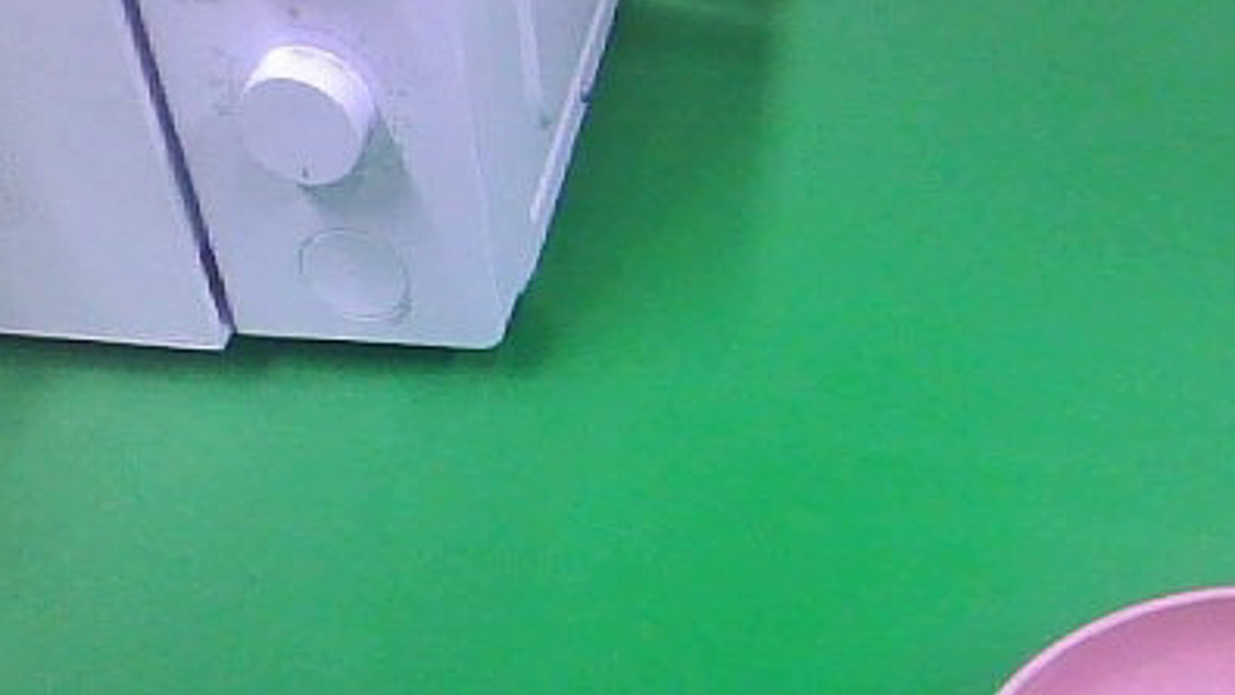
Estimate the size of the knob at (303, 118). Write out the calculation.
True size ~ 3.9 cm
Opposite edges: (276, 173), (335, 56)
Size in the image = sqrt((335 - 276)**2 + (173 - 56)**2) = 131 px
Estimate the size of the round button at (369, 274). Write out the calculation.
True size ~ 3.4 cm
Opposite edges: (304, 274), (406, 274)
Size in the image = 406 - 304 = 102 px
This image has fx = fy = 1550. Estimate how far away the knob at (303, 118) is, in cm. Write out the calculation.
Depth = focal length * true size / size in the image = 1550 * 3.9 / 131 = 46.1 cm
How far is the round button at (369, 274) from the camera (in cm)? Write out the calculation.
Depth = focal length * true size / size in the image = 1550 * 3.4 / 102 = 51.7 cm
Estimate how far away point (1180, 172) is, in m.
0.62
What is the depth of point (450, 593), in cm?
47.0
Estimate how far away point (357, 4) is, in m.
0.43
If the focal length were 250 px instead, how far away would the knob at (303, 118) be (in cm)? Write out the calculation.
Depth = focal length * true size / size in the image = 250 * 3.9 / 131 = 7.4 cm
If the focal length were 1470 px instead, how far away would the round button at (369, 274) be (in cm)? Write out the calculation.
Depth = focal length * true size / size in the image = 1470 * 3.4 / 102 = 49.0 cm
